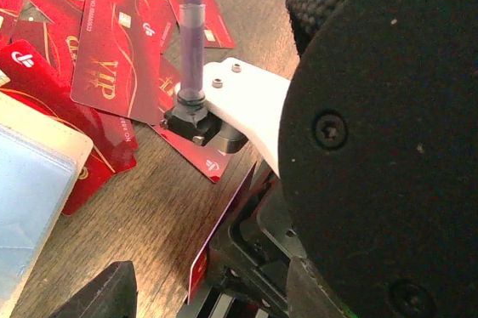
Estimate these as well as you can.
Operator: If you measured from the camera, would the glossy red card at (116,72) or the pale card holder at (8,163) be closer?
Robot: Comparing the glossy red card at (116,72) and the pale card holder at (8,163), the smaller distance from the camera belongs to the pale card holder.
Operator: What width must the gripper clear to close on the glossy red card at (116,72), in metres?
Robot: The span of the glossy red card at (116,72) from edge to edge is 0.054 metres.
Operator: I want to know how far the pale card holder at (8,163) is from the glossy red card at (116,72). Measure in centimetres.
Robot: Between the pale card holder at (8,163) and the glossy red card at (116,72), the distance is 8.9 centimetres.
